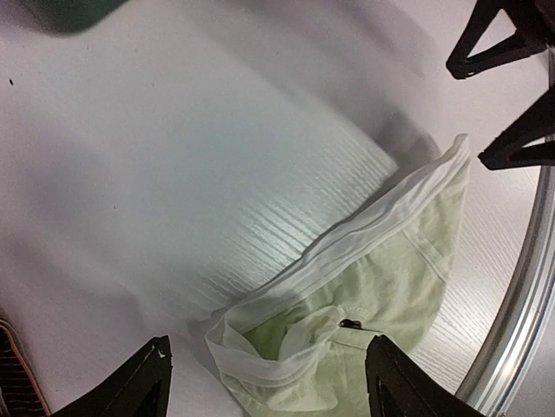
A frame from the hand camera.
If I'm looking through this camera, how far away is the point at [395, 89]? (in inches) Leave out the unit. 7.1
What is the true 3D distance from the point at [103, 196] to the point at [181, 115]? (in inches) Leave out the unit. 2.2
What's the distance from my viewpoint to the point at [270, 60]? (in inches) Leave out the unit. 6.1
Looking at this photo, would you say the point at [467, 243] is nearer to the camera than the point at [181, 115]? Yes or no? No
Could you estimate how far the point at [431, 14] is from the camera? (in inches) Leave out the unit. 8.0
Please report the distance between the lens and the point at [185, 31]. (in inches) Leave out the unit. 5.6
